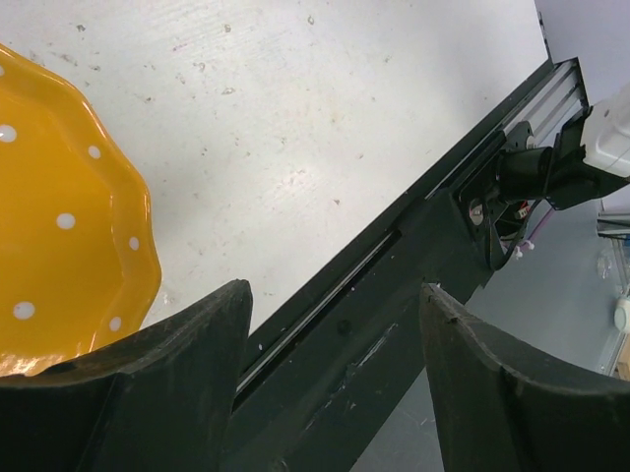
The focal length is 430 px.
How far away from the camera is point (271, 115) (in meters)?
0.331

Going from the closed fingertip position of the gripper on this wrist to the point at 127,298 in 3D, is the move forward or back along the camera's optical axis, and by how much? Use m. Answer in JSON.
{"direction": "forward", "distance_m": 0.074}

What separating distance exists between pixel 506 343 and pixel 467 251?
1.376 ft

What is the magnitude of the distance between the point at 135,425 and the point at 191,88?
10.35 inches

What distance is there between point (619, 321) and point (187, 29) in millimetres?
891

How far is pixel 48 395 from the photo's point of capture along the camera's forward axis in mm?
53

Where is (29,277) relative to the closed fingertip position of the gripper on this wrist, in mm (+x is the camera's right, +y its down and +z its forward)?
(-137, 0, 53)

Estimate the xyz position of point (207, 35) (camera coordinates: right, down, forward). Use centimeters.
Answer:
(-7.4, -13.8, 30.0)

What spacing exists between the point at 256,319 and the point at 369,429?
16.6cm

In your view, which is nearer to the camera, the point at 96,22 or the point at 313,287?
the point at 96,22

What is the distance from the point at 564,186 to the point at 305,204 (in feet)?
0.915

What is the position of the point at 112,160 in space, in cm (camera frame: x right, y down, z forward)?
(-9.7, -3.6, 21.4)

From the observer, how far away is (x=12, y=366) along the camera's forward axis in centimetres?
19.8

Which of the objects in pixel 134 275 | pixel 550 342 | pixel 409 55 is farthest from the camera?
pixel 550 342

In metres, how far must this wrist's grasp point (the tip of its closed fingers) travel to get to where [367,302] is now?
0.252

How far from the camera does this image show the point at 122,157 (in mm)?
216

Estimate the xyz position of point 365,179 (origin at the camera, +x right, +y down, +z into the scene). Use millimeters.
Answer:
(47, -52, 389)

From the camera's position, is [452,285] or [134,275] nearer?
[134,275]

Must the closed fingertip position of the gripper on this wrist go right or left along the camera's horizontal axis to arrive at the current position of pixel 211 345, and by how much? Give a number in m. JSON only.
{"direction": "left", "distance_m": 0.033}

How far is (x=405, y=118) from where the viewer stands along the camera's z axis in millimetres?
420

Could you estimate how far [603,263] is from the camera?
74.4cm

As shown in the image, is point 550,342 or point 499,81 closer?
point 499,81

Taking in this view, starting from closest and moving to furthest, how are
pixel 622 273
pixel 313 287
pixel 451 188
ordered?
1. pixel 313 287
2. pixel 451 188
3. pixel 622 273

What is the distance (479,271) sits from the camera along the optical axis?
0.500m

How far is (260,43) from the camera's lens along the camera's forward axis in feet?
1.065

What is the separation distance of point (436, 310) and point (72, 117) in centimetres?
18.7

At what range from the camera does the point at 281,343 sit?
0.341 m
